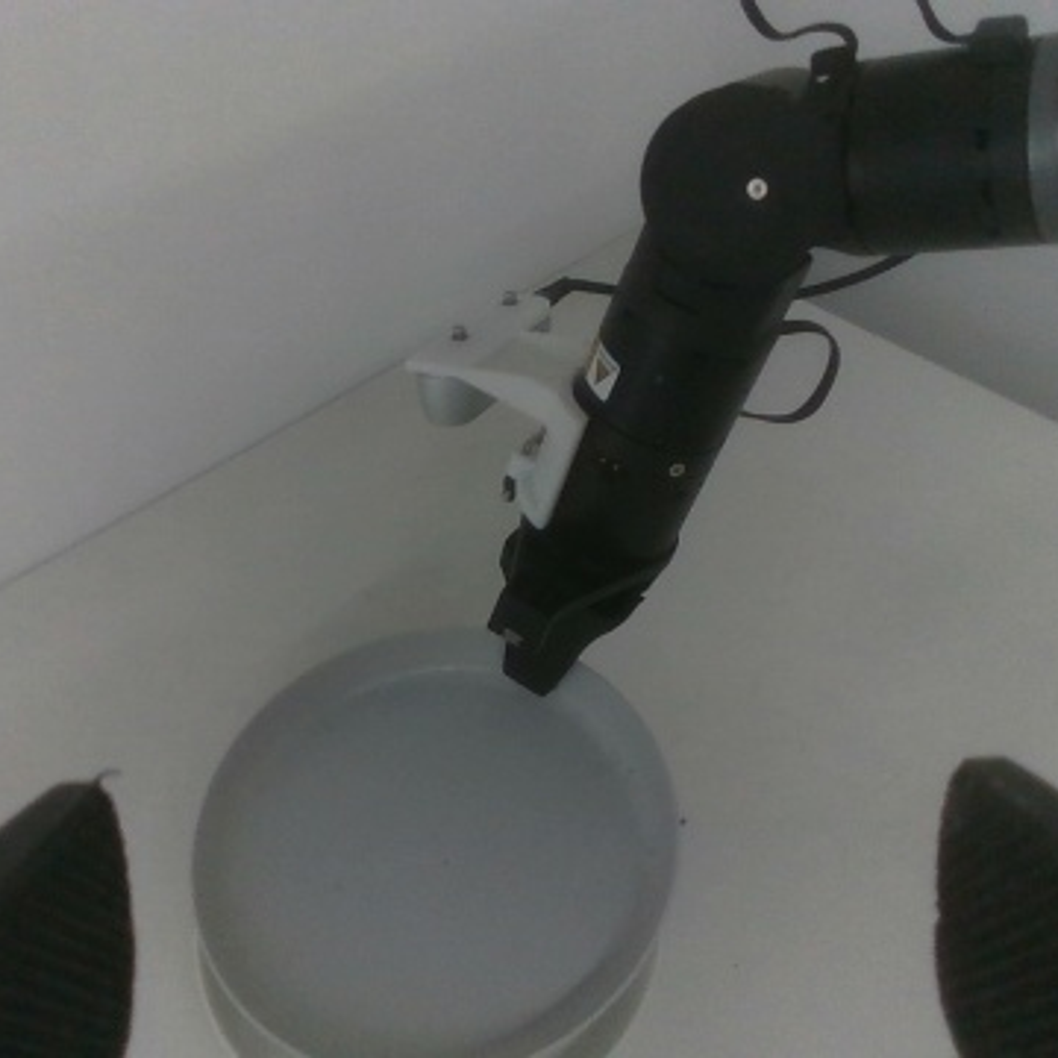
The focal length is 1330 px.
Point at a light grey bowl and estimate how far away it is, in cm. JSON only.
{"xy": [439, 833], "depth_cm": 52.0}
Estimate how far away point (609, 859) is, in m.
0.496
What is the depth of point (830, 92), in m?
0.361
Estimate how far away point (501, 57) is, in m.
0.770
